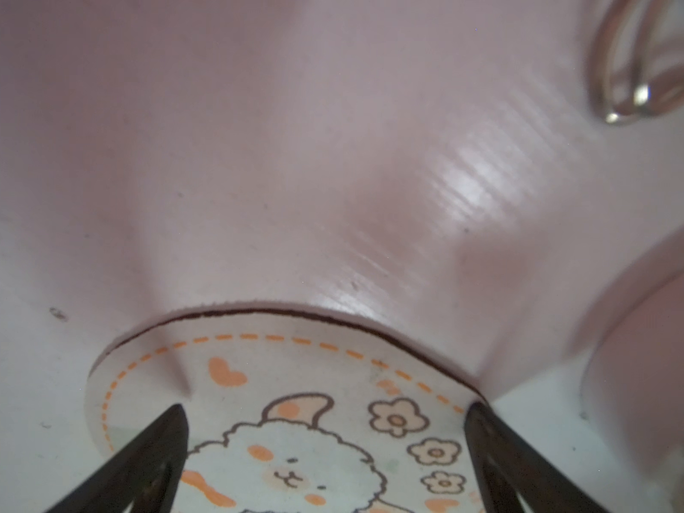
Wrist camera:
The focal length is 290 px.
Question: What depth does the camera see the surface at column 555, row 263 at?
Options: 7 centimeters | 1 centimeter | 2 centimeters | 3 centimeters
Answer: 7 centimeters

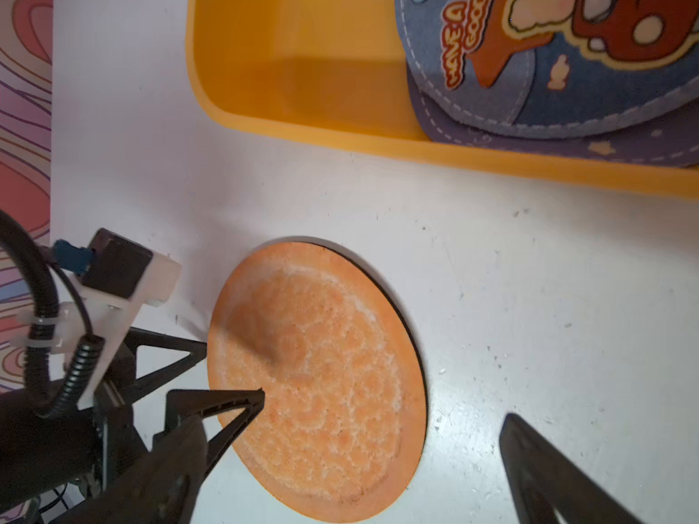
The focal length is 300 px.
Question: What depth does the camera see the surface at column 627, row 345 at?
Options: 107 centimeters | 29 centimeters | 56 centimeters | 15 centimeters
Answer: 15 centimeters

